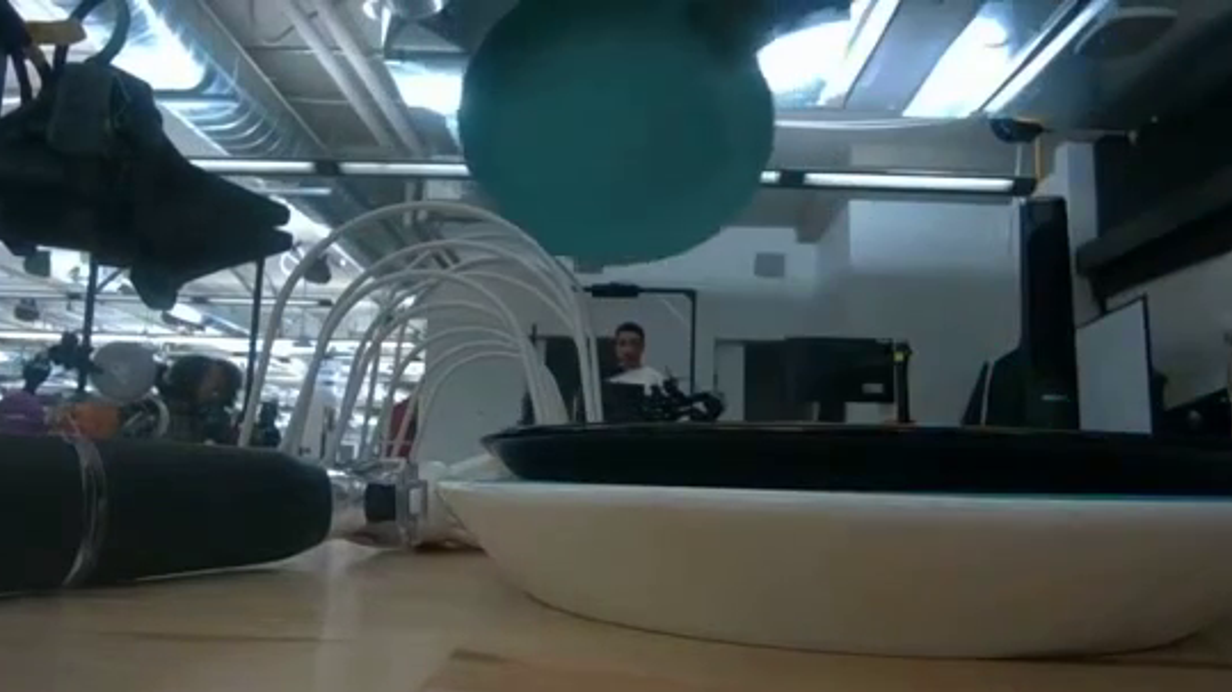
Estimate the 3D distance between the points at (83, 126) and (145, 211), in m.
0.06
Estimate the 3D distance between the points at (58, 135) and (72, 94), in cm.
2.3
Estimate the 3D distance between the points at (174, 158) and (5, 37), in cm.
12.3
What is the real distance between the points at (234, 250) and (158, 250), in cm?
4.4
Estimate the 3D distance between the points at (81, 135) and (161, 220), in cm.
6.1
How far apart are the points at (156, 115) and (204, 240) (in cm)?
8.7
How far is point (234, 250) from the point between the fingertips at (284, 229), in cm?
3.5
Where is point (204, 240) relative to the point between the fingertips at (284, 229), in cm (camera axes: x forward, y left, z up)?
0.2, 5.1, -0.7
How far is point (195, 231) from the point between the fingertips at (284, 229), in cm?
5.3
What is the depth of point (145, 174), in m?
0.39
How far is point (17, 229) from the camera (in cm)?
40.7
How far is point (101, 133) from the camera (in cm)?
35.3
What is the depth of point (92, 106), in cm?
35.3
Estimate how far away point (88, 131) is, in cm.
34.9
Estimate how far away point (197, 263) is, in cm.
45.8
